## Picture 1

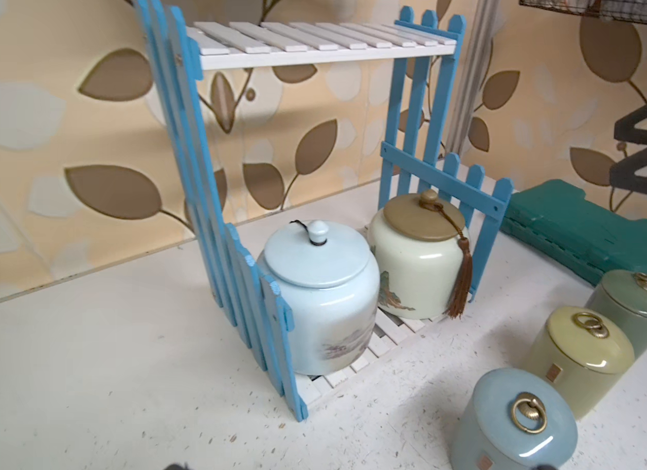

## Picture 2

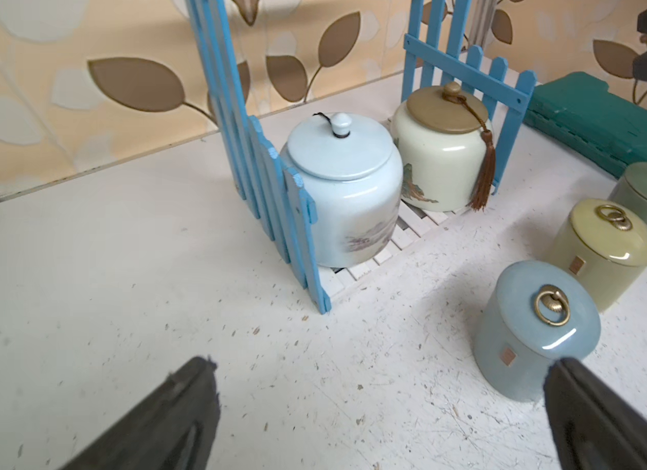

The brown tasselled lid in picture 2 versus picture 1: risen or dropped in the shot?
risen
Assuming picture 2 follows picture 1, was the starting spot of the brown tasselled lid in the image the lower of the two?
yes
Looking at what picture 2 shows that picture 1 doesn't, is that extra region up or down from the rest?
down
